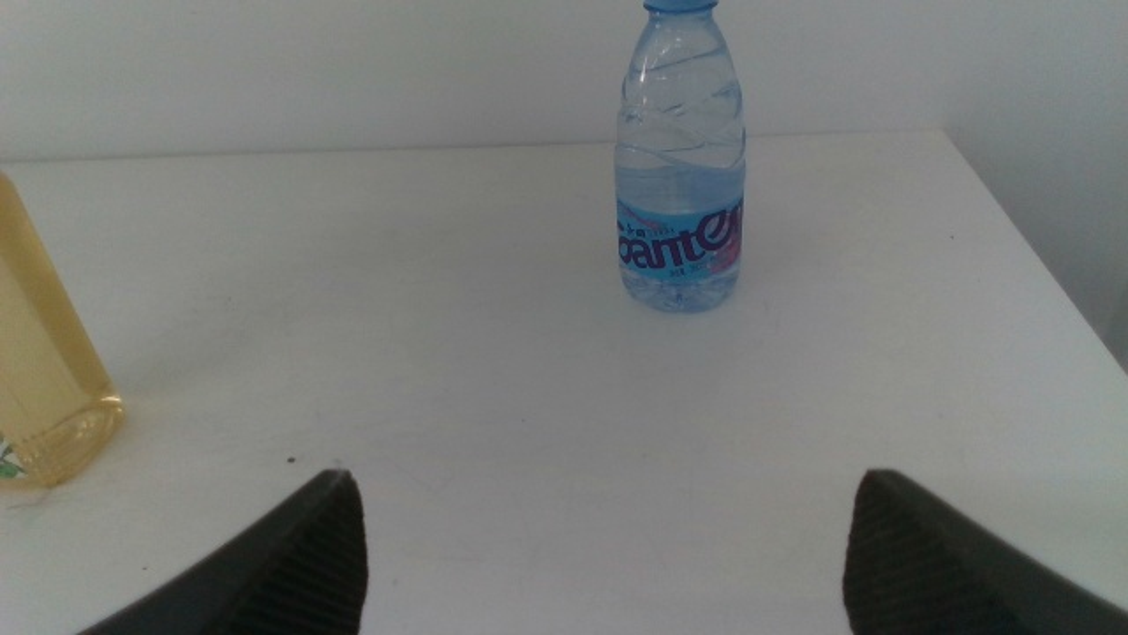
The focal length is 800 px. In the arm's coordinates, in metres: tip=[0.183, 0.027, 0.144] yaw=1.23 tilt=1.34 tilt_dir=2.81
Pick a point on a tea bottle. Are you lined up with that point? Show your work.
Tea bottle: pixel (43, 353)
Going straight down, the gripper lands: below the image
Gap right in the image: about -0.229 m
Gap up in the image: about 0.186 m
Image right, in the arm's axes = (cos(yaw), sin(yaw)) = (cos(1.23), sin(1.23)) = (0.334, 0.942)
Image up, in the arm's axes = (-sin(yaw), cos(yaw)) = (-0.942, 0.334)
Move = gap right * image right + gap up * image up = -0.229 * (0.334, 0.942) + 0.186 * (-0.942, 0.334) = (-0.252, -0.154) m
Goal = tip + move = (0.183, 0.027) + (-0.252, -0.154) = (-0.069, -0.127) m
Length of the move = sqrt((-0.252)^2 + (-0.154)^2) = 0.295 m
Lined up (within 0.02 m)? 0.295 >= 0.02, so no
